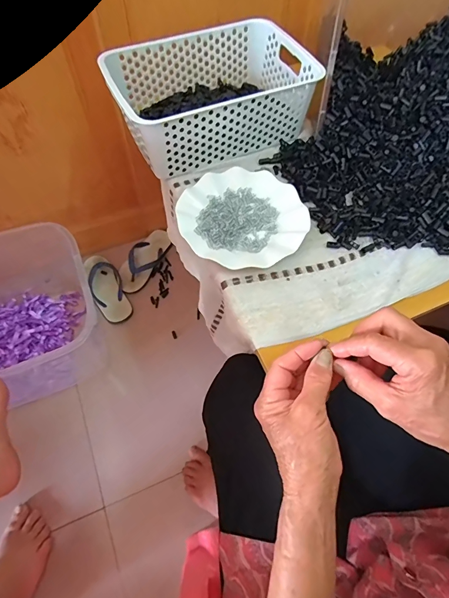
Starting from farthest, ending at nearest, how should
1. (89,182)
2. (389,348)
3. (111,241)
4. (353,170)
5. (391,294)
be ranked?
(111,241), (89,182), (353,170), (391,294), (389,348)

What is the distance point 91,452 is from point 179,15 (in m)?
0.956

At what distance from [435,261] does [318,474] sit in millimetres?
366

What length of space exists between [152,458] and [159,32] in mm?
943

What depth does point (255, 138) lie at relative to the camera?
58.2cm

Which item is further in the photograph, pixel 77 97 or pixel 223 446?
pixel 77 97

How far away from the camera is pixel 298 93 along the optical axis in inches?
21.84

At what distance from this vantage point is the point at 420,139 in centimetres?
56.0

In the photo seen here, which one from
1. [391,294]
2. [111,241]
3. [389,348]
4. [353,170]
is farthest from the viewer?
[111,241]

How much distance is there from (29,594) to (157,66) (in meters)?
1.003

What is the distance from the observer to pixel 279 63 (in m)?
0.623

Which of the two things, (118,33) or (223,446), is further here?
(118,33)

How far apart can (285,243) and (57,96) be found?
0.559 m

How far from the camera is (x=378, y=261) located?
0.503 metres

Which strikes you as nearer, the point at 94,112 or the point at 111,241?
the point at 94,112

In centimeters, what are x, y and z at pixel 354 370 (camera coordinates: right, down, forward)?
(11.7, 6.4, 32.1)

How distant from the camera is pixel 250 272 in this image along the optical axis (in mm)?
489

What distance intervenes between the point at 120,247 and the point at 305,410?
91.2 cm

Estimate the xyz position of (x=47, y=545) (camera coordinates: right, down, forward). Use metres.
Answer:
(-0.363, 0.507, 0.732)

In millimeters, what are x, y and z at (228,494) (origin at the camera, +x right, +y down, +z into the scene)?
(5, 249, 454)

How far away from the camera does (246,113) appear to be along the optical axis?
1.727 ft

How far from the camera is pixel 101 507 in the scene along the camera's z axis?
2.548 feet

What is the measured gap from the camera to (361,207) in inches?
21.07
